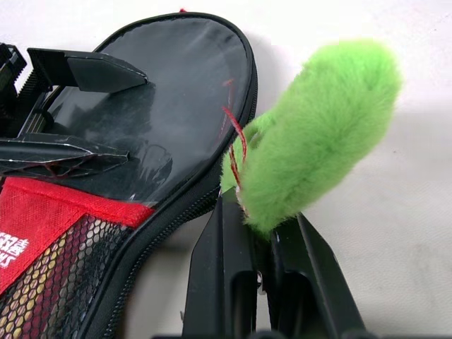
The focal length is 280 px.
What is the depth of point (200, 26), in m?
0.188
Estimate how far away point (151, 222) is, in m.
0.120
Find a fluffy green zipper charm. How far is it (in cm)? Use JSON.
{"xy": [318, 126], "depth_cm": 5.8}
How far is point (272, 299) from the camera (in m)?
0.065
